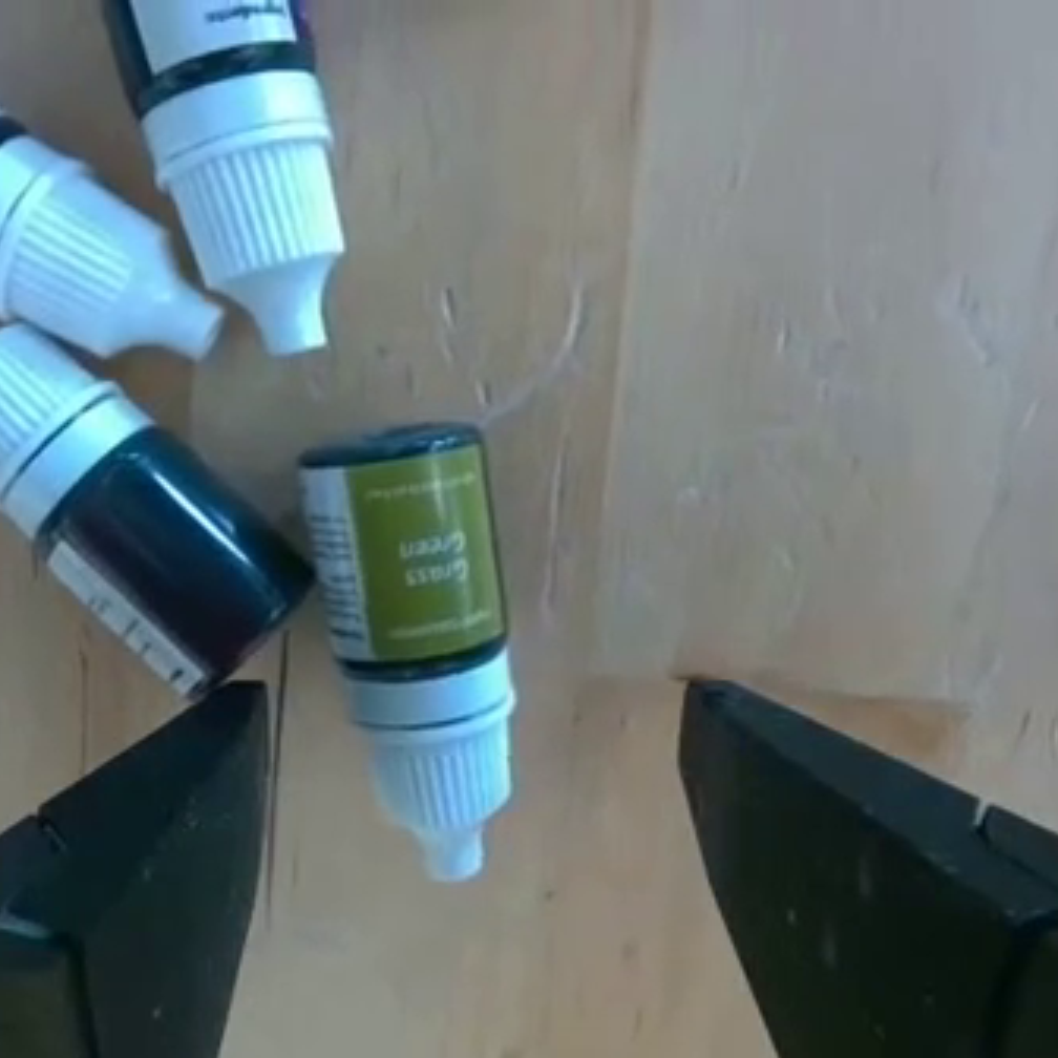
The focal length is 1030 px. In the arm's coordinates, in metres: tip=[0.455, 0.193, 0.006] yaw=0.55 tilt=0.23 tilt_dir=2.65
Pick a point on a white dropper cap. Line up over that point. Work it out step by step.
White dropper cap: pixel (439, 722)
Going straight down, the gripper lands at: (503, 736)
Gap right in the picture ≈ -0.006 m
Gap up in the picture ≈ 0.004 m
Picture right, in the arm's axes = (cos(yaw), sin(yaw)) = (cos(0.55), sin(0.55)) = (0.853, 0.523)
Picture up, in the arm's axes = (-sin(yaw), cos(yaw)) = (-0.523, 0.853)
Move = gap right × picture right + gap up × picture up = -0.006 × (0.853, 0.523) + 0.004 × (-0.523, 0.853) = (-0.007, 0.000) m
New position = tip + move = (0.455, 0.193) + (-0.007, 0.000) = (0.448, 0.193) m
Distance to move = √((-0.007)² + 0.000²) = 0.007 m
Lined up before moving (within 0.02 m)? 0.007 < 0.02, so yes
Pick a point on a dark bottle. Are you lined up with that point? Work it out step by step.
Dark bottle: pixel (159, 546)
Going straight down, the gripper lands at: (503, 736)
Gap right in the picture ≈ -0.034 m
Gap up in the picture ≈ 0.021 m
Picture right, in the arm's axes = (cos(yaw), sin(yaw)) = (cos(0.55), sin(0.55)) = (0.853, 0.523)
Picture up, in the arm's axes = (-sin(yaw), cos(yaw)) = (-0.523, 0.853)
Move = gap right × picture right + gap up × picture up = -0.034 × (0.853, 0.523) + 0.021 × (-0.523, 0.853) = (-0.040, 0.000) m
New position = tip + move = (0.455, 0.193) + (-0.040, 0.000) = (0.415, 0.193) m
Distance to move = √((-0.040)² + 0.000²) = 0.040 m
Lined up (within 0.02 m)? 0.040 ≥ 0.02, so no
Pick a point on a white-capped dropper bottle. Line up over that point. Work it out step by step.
White-capped dropper bottle: pixel (212, 51)
Going straight down, the gripper lands at: (503, 736)
Gap right in the picture ≈ -0.026 m
Gap up in the picture ≈ 0.066 m
Picture right, in the arm's axes = (cos(yaw), sin(yaw)) = (cos(0.55), sin(0.55)) = (0.853, 0.523)
Picture up, in the arm's axes = (-sin(yaw), cos(yaw)) = (-0.523, 0.853)
Move = gap right × picture right + gap up × picture up = -0.026 × (0.853, 0.523) + 0.066 × (-0.523, 0.853) = (-0.057, 0.043) m
New position = tip + move = (0.455, 0.193) + (-0.057, 0.043) = (0.398, 0.236) m
Distance to move = √((-0.057)² + 0.043²) = 0.071 m
Lined up before moving (within 0.02 m)? 0.071 ≥ 0.02, so no
